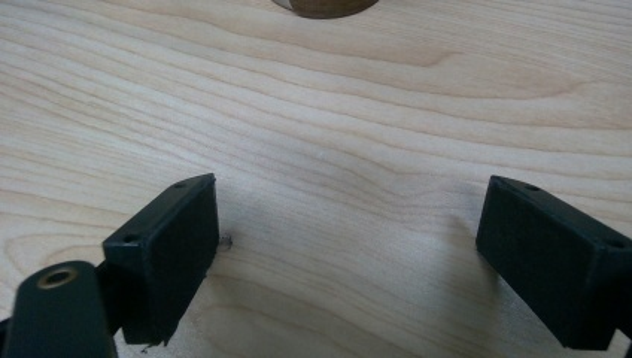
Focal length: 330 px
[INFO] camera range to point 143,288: 60 millimetres
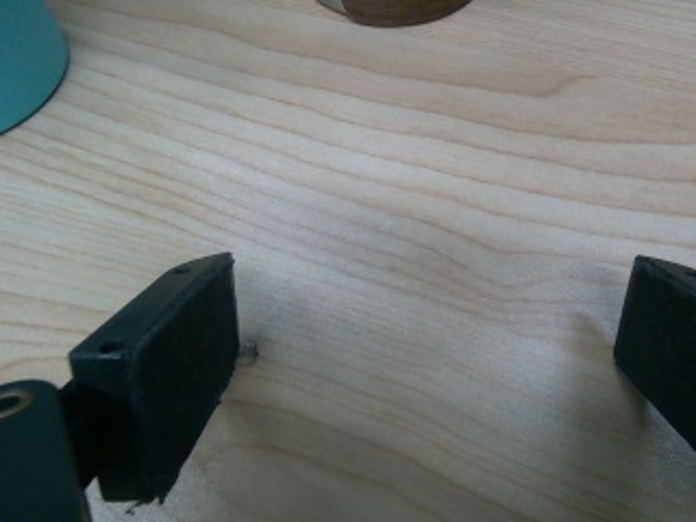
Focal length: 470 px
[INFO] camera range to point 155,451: 64 millimetres
